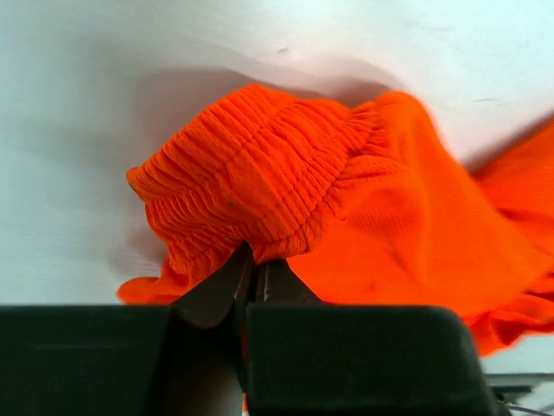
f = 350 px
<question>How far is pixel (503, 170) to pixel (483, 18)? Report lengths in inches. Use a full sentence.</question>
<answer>The distance separating pixel (503, 170) and pixel (483, 18) is roughly 3.3 inches.</answer>
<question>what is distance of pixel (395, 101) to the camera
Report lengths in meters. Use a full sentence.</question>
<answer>The camera sees pixel (395, 101) at a depth of 0.137 meters.</answer>
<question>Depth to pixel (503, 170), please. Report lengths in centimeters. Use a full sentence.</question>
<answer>From the viewpoint of this photo, pixel (503, 170) is 18.6 centimeters away.</answer>
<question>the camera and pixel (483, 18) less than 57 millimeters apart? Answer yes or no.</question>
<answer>No</answer>
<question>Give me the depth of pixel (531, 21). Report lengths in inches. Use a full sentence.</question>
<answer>Pixel (531, 21) is at a depth of 5.6 inches.</answer>
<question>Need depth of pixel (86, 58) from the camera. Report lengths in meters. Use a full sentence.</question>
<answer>Measured from the camera, pixel (86, 58) is 0.119 meters away.</answer>
